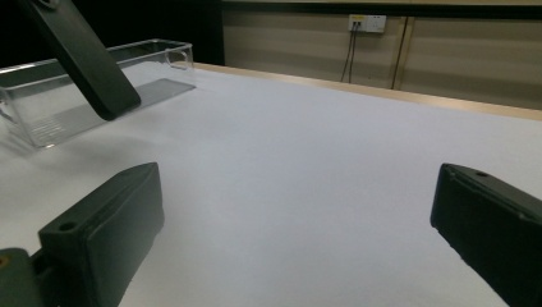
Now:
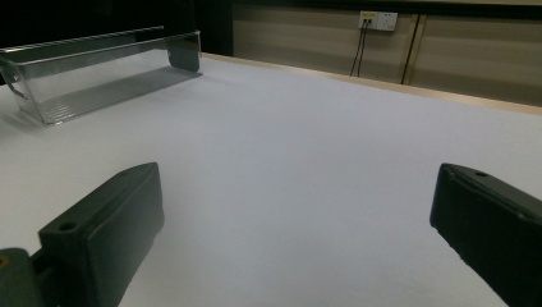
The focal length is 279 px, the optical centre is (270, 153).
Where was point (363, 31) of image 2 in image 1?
[353, 33]
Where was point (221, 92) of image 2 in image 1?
[216, 106]
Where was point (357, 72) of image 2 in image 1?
[348, 75]
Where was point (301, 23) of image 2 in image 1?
[291, 27]
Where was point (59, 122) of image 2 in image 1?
[50, 144]
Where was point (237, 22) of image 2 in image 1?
[227, 28]
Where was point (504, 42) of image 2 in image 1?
[491, 41]
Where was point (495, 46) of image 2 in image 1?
[483, 45]
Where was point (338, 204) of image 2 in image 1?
[341, 223]
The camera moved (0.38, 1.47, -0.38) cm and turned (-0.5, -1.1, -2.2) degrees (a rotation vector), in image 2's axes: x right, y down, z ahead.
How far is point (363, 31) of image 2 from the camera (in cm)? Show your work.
In image 1: (353, 33)
Lens distortion: small
With the camera's turn undone = (353, 33) rotated by (0.5, 1.1, 2.2) degrees = (364, 33)
Disparity in y = 33 - 31 = 2 px, too small to triangulate
Depth by eye ~ 141.8 cm
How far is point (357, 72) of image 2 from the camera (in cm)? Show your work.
In image 1: (348, 75)
Lens distortion: small
With the camera's turn undone = (348, 75) rotated by (0.5, 1.1, 2.2) degrees = (357, 75)
Disparity in y = 75 - 72 = 3 px, too small to triangulate
Depth by eye ~ 153.3 cm
